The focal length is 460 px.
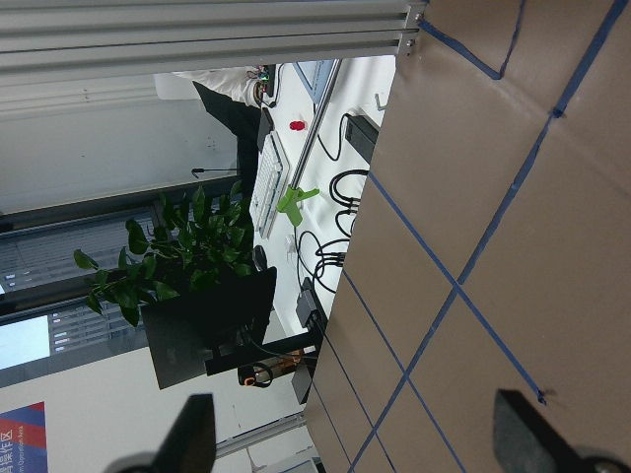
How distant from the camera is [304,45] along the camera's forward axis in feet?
1.60

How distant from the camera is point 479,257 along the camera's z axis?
0.54 meters

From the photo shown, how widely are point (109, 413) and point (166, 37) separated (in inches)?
97.87

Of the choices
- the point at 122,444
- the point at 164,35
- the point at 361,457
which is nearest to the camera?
the point at 164,35

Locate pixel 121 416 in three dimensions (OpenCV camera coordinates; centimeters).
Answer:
(-103.4, 95.0, 241.7)

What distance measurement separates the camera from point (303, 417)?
1.39 metres

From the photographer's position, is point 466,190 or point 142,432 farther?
point 142,432

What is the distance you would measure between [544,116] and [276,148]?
2.992 feet

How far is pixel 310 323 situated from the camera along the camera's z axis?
131.0cm

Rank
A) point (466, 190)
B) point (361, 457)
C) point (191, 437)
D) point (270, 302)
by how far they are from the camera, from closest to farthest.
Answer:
point (191, 437)
point (466, 190)
point (361, 457)
point (270, 302)

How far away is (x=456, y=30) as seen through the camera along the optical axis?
489 mm

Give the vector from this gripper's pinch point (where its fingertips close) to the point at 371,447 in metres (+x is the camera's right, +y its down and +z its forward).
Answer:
(0.101, 0.386, 0.801)

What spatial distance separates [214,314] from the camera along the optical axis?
3.651 feet

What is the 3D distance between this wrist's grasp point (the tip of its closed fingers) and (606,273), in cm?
33.5

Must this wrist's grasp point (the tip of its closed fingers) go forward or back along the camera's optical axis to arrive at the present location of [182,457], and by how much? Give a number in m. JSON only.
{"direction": "back", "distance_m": 0.048}

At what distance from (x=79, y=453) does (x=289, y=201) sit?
2.01 meters

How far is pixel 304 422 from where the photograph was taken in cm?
137.8

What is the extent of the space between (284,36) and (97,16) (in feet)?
0.57

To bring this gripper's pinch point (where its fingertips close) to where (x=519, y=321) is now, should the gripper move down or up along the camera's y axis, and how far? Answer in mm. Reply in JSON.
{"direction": "down", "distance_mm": 35}

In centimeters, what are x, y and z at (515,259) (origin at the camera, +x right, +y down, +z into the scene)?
(20.9, 2.5, 48.6)

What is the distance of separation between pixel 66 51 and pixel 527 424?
44.2 cm

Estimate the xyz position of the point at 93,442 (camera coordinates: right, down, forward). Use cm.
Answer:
(-113.3, 104.3, 230.5)

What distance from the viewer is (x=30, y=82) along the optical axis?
1.316 ft

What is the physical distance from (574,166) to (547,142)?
34 mm

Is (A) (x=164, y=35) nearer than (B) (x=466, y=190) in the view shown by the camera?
Yes

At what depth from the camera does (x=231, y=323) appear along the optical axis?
1.18 metres
